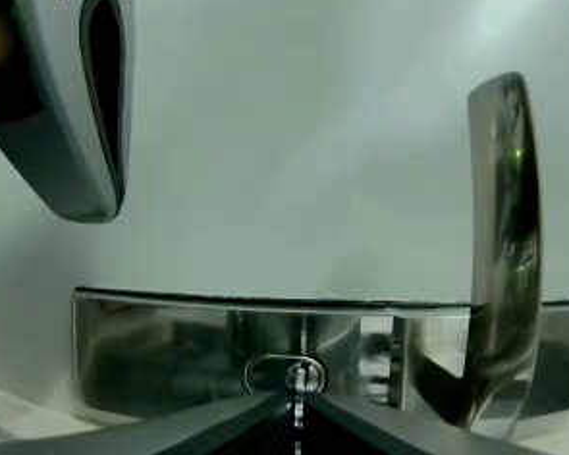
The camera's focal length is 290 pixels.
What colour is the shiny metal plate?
Silver grey
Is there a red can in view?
No, there is no red can in view.
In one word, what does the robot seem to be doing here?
Opening
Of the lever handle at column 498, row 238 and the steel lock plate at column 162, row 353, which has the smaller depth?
lever handle
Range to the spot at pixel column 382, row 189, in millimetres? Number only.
149
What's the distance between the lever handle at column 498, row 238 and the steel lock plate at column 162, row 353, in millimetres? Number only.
157
